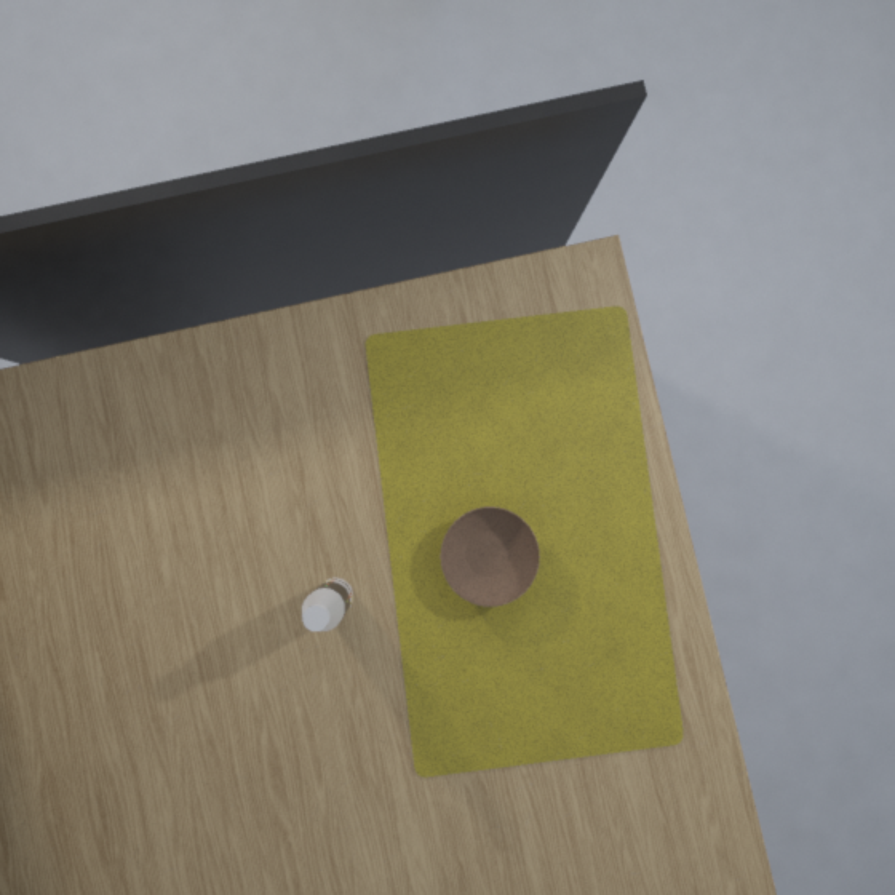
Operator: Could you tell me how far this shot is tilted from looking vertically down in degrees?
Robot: Approx. 3 degrees.
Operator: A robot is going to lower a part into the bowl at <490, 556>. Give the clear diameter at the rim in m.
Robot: Approx. 0.132 metres.
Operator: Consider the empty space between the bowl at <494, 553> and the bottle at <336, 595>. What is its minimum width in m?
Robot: Approx. 0.130 metres.
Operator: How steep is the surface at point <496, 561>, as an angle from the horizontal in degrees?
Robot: Approx. 0 degrees.
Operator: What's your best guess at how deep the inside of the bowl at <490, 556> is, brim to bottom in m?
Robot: Approx. 0.032 metres.
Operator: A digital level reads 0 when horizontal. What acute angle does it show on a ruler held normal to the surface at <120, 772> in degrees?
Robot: Approx. 90 degrees.
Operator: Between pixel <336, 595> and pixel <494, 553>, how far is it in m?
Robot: Approx. 0.234 metres.
